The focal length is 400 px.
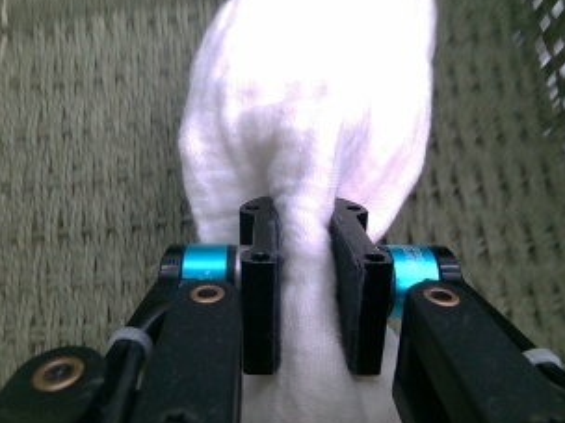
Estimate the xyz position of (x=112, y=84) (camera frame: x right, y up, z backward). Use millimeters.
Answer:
(-77, 58, -178)

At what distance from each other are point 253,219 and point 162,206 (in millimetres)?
80

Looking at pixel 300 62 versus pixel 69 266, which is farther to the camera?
pixel 69 266

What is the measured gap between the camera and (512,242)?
166 mm

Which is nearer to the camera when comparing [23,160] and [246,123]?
[246,123]

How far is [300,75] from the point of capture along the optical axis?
123mm

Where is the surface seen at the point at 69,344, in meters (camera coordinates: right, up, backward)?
(-0.083, -0.052, -0.152)

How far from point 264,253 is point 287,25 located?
96 millimetres

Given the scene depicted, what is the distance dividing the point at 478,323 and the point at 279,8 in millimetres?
123

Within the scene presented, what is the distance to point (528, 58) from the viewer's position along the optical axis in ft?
0.614

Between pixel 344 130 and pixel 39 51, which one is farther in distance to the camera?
pixel 39 51

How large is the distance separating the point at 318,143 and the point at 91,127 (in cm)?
11.3

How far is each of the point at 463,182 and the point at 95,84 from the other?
0.167 meters

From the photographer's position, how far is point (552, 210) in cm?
17.0

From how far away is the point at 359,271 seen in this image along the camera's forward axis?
0.080 metres

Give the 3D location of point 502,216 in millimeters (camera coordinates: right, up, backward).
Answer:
(90, -2, -169)

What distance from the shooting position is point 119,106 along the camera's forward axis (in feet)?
0.577

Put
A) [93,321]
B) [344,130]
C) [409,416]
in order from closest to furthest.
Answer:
[409,416] < [344,130] < [93,321]

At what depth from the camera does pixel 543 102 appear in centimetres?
18.1

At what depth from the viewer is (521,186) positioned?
172 mm

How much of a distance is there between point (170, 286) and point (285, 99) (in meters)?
0.068

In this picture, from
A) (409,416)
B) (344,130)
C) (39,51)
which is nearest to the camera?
(409,416)

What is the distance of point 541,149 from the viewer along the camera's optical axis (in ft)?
0.578
